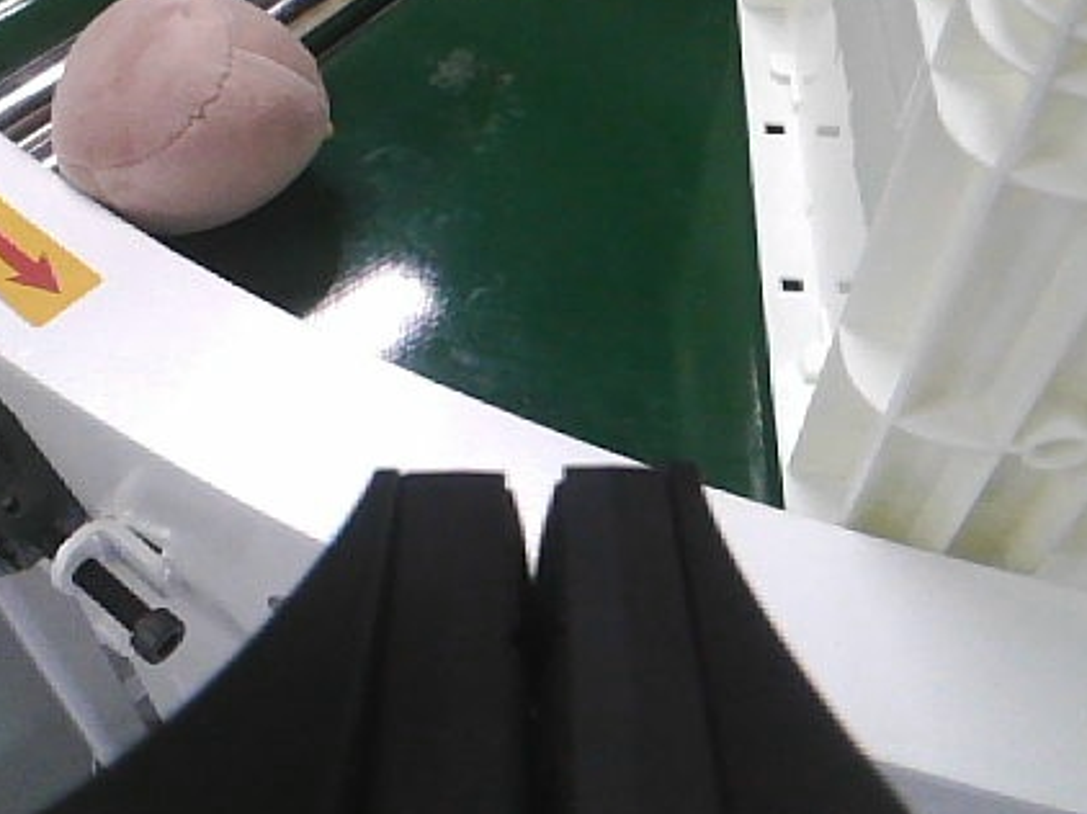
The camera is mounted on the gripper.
Assess: is the dusty pink ball too wide for a finger spread of 4cm? Write 1 for yes and 0 for no.
1
In which horizontal direction must the dusty pink ball be translated to be centred in the frame?
right
